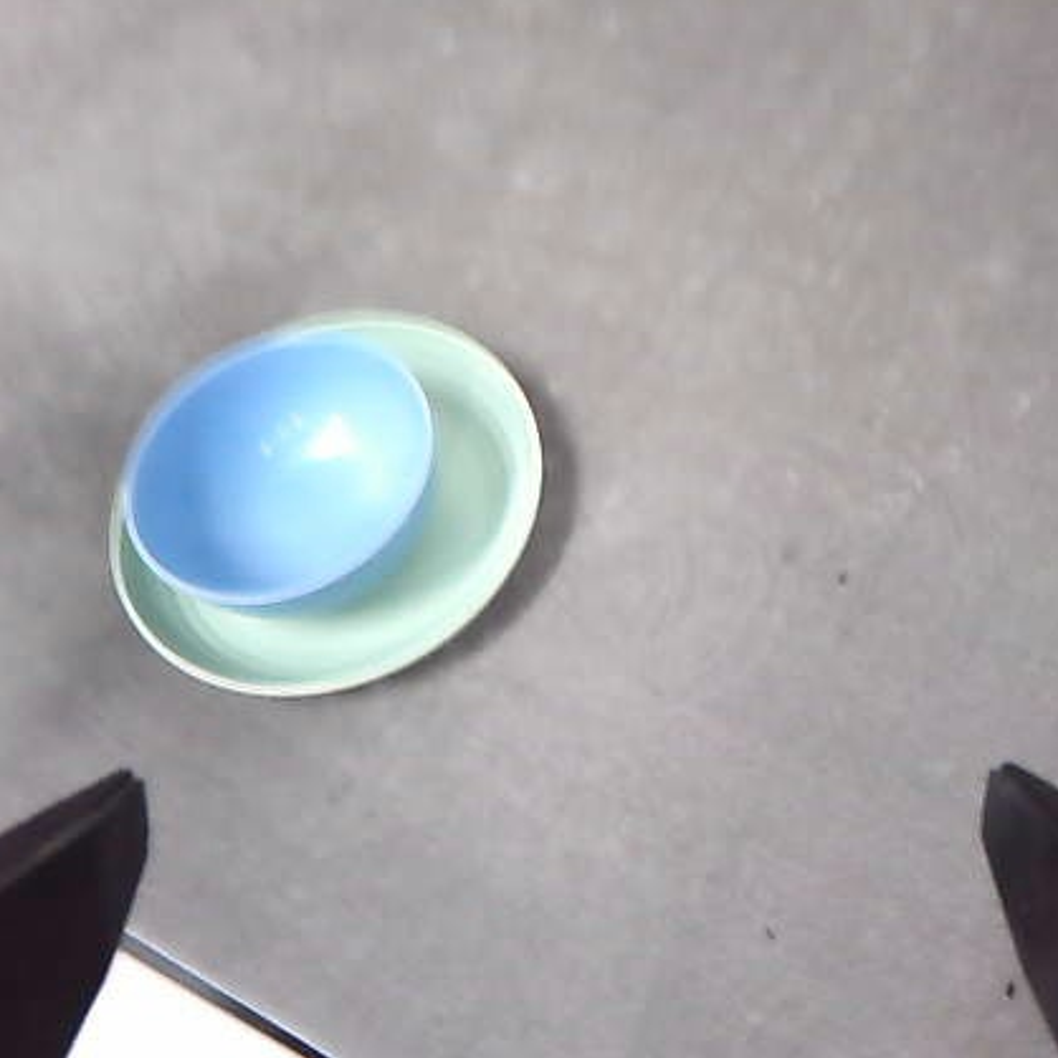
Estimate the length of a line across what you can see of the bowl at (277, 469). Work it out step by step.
Physical span: about 13.7 cm
Edge pixels: (134, 540), (424, 395)
Span in the image = sqrt((424 - 134)^2 + (540 - 395)^2) = 324 px
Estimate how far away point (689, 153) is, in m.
0.620
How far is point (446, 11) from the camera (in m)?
0.718
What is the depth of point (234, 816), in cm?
46.8
